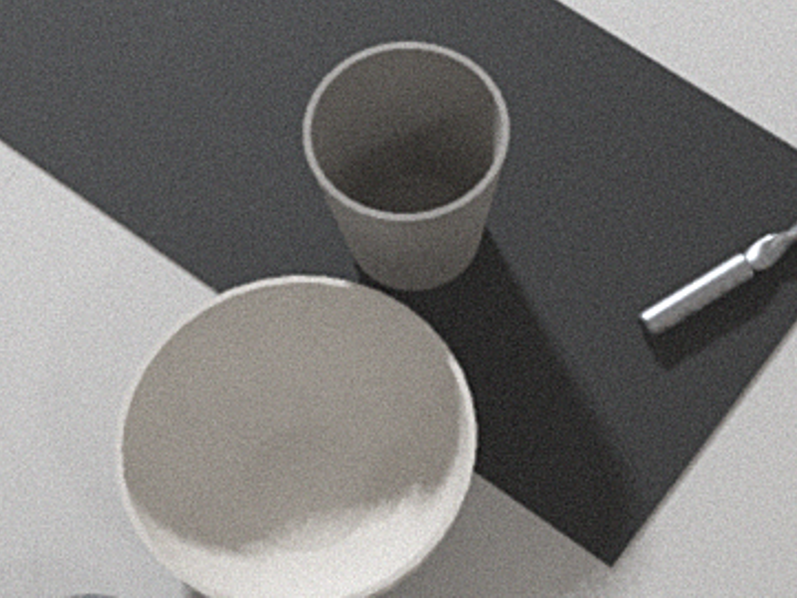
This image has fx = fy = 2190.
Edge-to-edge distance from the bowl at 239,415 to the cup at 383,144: 21 mm
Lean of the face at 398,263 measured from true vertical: 8°
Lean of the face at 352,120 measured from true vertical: 8°
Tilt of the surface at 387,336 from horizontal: 69°
